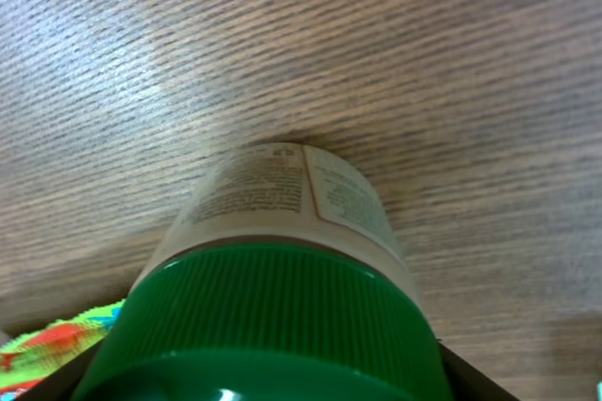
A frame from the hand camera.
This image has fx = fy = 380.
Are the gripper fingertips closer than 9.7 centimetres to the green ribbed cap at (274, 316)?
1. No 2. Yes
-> 2. Yes
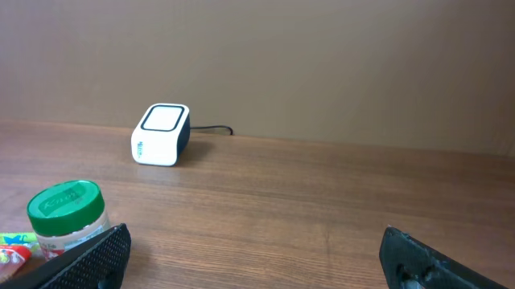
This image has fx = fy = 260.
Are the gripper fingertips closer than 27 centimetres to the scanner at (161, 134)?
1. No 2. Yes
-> 1. No
